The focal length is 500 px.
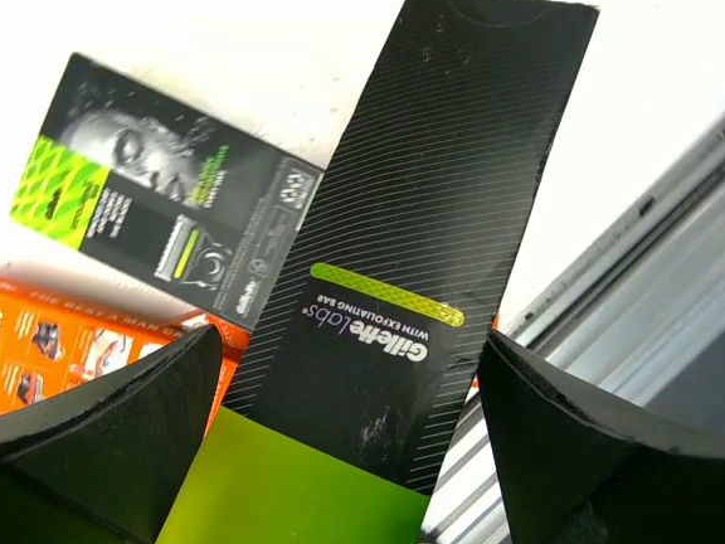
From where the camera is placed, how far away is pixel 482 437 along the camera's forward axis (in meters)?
0.372

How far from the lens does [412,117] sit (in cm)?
13.2

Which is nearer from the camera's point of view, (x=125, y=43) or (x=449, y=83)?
(x=449, y=83)

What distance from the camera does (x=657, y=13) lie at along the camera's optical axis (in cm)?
33.9

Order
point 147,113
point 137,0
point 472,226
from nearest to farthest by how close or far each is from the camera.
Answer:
point 472,226 → point 147,113 → point 137,0

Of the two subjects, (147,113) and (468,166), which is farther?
(147,113)

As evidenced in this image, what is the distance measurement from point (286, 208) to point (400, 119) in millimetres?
136

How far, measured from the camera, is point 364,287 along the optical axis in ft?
0.389

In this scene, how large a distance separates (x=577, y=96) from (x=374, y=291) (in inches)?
11.63

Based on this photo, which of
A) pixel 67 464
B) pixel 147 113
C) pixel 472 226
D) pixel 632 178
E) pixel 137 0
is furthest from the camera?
pixel 632 178

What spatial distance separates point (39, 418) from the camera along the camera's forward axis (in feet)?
0.256

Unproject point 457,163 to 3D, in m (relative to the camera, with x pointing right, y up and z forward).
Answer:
(0.024, 0.028, 0.126)

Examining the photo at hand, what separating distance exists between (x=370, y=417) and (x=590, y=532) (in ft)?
0.156

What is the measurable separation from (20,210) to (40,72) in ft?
0.326

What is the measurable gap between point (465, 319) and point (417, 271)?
1.6 centimetres

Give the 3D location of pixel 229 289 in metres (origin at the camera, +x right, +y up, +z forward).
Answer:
(-0.071, -0.009, 0.264)

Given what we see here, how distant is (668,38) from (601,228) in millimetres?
139

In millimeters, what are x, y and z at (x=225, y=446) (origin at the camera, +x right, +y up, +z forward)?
(-30, -38, 108)

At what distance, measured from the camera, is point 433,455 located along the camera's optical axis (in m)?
0.104

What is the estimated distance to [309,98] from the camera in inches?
12.69

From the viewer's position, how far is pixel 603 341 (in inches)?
14.61

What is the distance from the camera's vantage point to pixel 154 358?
11.2 centimetres

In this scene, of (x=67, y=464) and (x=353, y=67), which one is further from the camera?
(x=353, y=67)
